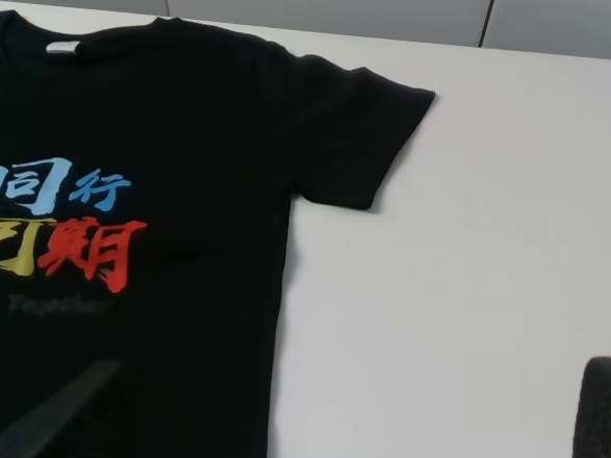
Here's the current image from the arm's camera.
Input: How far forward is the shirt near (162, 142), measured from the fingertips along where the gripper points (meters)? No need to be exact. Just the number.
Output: 0.42
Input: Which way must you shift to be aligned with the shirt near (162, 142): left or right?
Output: left
